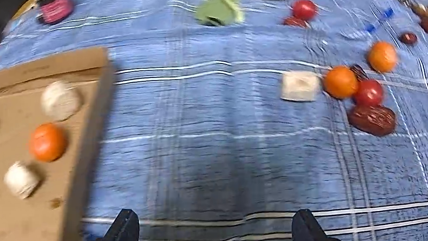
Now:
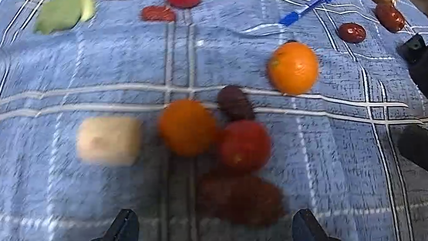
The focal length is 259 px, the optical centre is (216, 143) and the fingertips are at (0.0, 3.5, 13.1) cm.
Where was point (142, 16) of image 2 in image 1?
[283, 22]
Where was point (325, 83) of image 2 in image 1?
[399, 68]
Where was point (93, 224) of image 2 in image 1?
[295, 133]
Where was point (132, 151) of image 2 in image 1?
[317, 90]
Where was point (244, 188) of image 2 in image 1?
[374, 115]
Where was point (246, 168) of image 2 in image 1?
[375, 103]
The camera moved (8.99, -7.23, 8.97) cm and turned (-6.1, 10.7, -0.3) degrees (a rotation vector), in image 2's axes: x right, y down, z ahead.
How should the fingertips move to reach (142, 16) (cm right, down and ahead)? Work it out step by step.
Same point in image 1: (283, 22)
Lens distortion: too large to triangulate
Depth ~ 18.3 cm
Right of the camera ~ -5.9 cm
Down from the camera ~ -10.2 cm
From the fingertips = (right, down, depth) - fingertips = (-5.9, -10.2, 18.3) - (0.0, 3.5, 13.1) = (-5.9, -13.7, 5.2) cm
Is that point where the fingertips would close? no
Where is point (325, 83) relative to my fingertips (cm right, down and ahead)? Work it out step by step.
Same point in image 1: (399, 68)
Lens distortion: too large to triangulate
Depth ~ 18.8 cm
Right of the camera ~ 8.7 cm
Down from the camera ~ -4.8 cm
From the fingertips = (right, down, depth) - fingertips = (8.7, -4.8, 18.8) - (0.0, 3.5, 13.1) = (8.7, -8.3, 5.7) cm
Is that point where the fingertips would close? no
